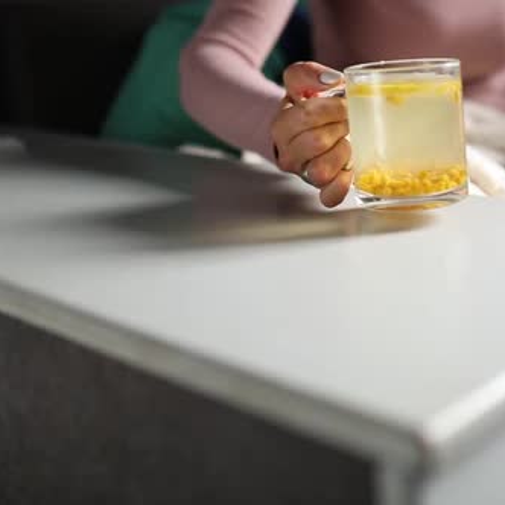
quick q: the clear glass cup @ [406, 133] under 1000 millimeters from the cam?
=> yes
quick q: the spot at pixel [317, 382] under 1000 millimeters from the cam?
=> yes
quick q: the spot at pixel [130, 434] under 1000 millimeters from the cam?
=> yes
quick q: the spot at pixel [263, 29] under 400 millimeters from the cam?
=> no
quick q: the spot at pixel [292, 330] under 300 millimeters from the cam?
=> no
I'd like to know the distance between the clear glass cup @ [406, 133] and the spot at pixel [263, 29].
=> 29.9 centimeters
